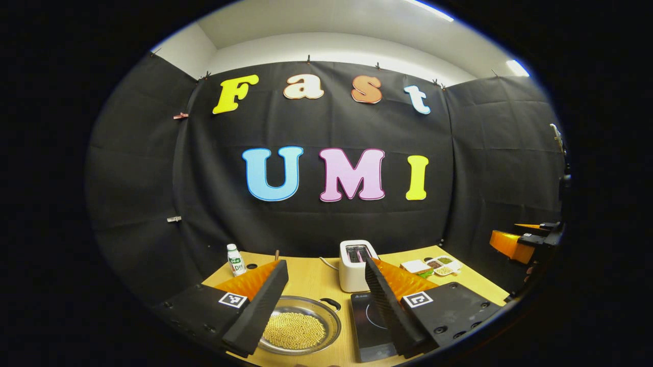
Please tell me the depth of pixel (253, 244) as seen from the camera. Report lengths in inches. Just the number.
32.9
What's the camera depth reading for pixel (192, 158) (inches)? Just the number.
29.7
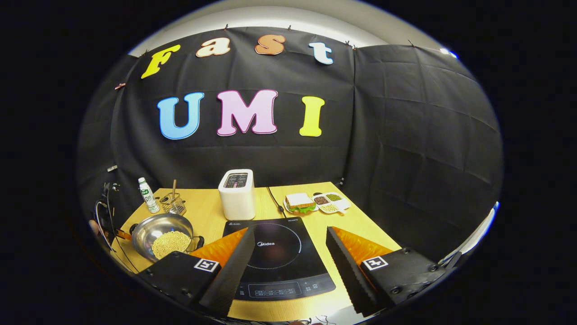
Please tell me the depth of pixel (374, 139) as seen from the camera. Report lengths in inches. Just the number.
34.0
What's the camera depth reading for pixel (235, 126) (inches)? Just the number.
31.1
